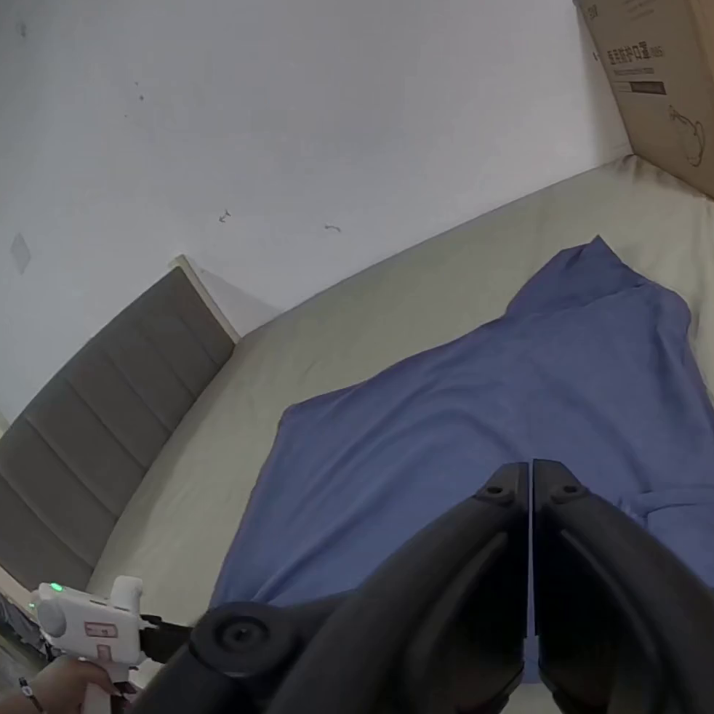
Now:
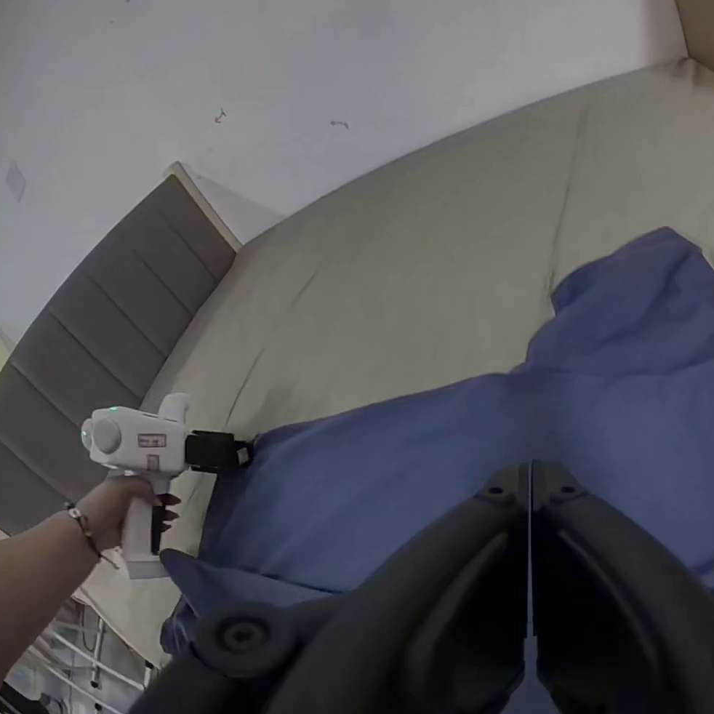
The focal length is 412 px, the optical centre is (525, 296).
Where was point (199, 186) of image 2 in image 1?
[202, 279]
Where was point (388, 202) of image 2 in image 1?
[385, 292]
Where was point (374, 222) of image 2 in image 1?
[376, 308]
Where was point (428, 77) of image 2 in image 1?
[413, 187]
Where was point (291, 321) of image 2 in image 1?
[308, 387]
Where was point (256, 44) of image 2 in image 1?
[262, 152]
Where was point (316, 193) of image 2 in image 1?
[312, 291]
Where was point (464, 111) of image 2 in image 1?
[444, 216]
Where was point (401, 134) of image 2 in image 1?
[390, 237]
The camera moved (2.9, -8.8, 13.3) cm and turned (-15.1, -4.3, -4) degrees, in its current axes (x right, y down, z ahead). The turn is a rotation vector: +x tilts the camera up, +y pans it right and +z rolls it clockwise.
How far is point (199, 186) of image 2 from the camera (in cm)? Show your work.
Match in image 1: (202, 279)
Lens distortion: too large to triangulate
Depth by eye: about 104.6 cm
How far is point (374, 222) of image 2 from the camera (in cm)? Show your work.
Match in image 1: (376, 308)
Lens distortion: too large to triangulate
Depth by eye: about 75.8 cm
